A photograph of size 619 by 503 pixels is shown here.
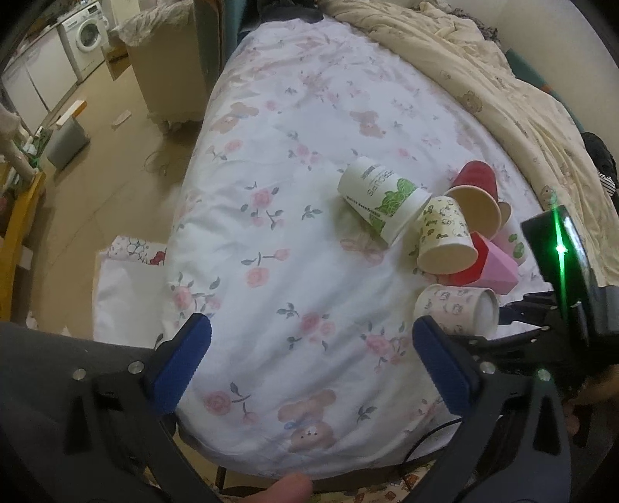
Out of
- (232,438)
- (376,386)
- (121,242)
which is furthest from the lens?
(121,242)

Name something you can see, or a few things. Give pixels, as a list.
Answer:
- beige quilt (483, 77)

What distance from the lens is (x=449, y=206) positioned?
0.229m

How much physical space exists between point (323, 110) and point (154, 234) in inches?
25.90

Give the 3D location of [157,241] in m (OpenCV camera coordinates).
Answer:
(-0.494, -0.023, 0.656)

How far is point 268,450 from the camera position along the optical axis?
0.145m

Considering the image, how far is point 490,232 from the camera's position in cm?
23.1

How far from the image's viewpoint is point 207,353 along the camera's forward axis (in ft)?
0.513

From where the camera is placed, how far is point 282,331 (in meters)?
0.188

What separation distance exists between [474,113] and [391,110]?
26.8 cm

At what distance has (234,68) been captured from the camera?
1.027 ft

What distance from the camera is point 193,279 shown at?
7.16 inches

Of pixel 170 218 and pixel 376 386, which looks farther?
pixel 170 218

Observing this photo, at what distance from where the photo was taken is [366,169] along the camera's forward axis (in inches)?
8.66

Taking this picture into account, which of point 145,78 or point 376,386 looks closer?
point 376,386

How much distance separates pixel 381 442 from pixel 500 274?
0.727 ft

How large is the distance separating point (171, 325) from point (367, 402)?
18.2 centimetres

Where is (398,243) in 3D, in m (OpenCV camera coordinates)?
(0.098, -0.006, 0.254)
